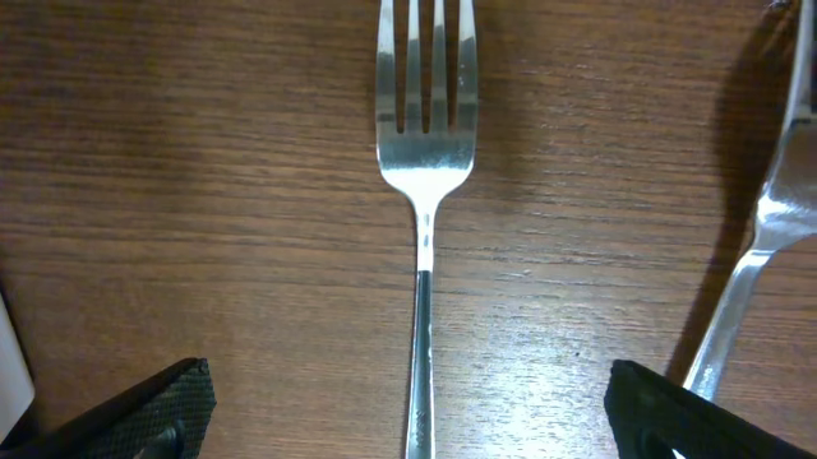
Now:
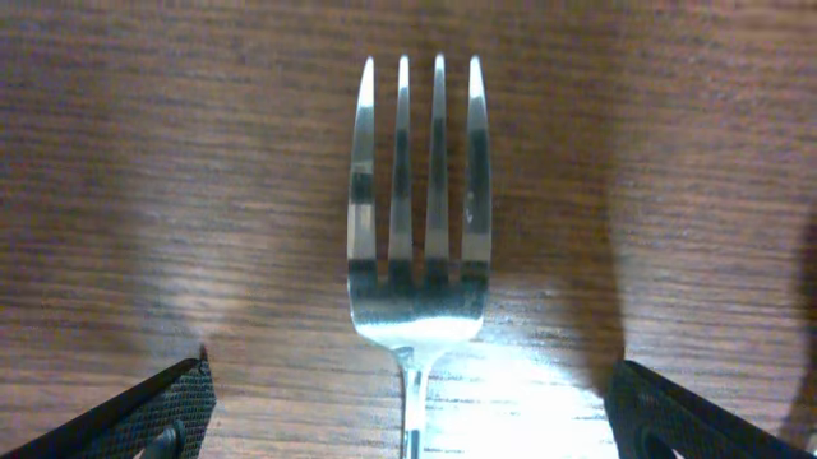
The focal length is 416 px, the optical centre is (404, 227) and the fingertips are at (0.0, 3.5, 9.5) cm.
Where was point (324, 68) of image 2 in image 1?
out of view
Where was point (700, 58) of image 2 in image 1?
out of view
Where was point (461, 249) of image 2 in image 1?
[455, 103]
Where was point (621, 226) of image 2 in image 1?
[577, 102]
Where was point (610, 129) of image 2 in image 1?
[567, 23]
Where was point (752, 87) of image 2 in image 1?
out of view
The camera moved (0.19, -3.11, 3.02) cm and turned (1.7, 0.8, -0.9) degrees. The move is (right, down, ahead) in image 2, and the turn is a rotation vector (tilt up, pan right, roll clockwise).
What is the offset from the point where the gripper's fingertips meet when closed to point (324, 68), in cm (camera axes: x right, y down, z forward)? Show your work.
In image 1: out of view, so can't triangulate
Estimated depth ≈ 7.9 cm
Right of the camera = (x − centre x) × depth ÷ focal length = (324 − 404) × 7.9 ÷ 416 = -1.5 cm
Down from the camera = (y − centre y) × depth ÷ focal length = (68 − 227) × 7.9 ÷ 416 = -3.0 cm
From the fingertips = (right, down, depth) − fingertips = (-1.5, -3.0, 7.9) − (0.0, 3.5, 9.5) = (-1.5, -6.5, -1.6) cm
Would the fingertips close on that exact spot? no
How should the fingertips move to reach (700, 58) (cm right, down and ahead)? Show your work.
In image 1: out of view, so can't triangulate
Estimated depth ≈ 7.8 cm
Right of the camera = (x − centre x) × depth ÷ focal length = (700 − 404) × 7.8 ÷ 416 = 5.5 cm
Down from the camera = (y − centre y) × depth ÷ focal length = (58 − 227) × 7.8 ÷ 416 = -3.2 cm
From the fingertips = (right, down, depth) − fingertips = (5.5, -3.2, 7.8) − (0.0, 3.5, 9.5) = (5.5, -6.7, -1.7) cm
Would the fingertips close on that exact spot? no
